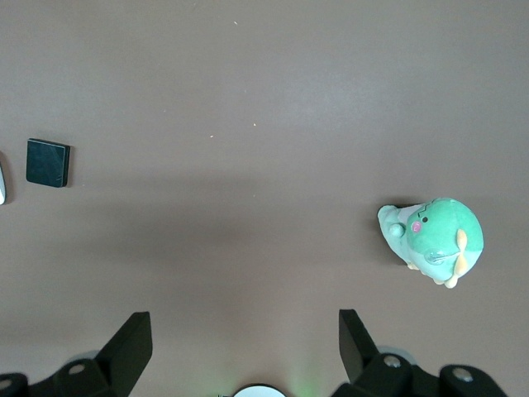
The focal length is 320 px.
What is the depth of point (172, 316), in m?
0.680
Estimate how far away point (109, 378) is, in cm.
11.3
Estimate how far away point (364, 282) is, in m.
0.650
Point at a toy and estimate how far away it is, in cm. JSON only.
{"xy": [436, 236], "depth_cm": 45.4}
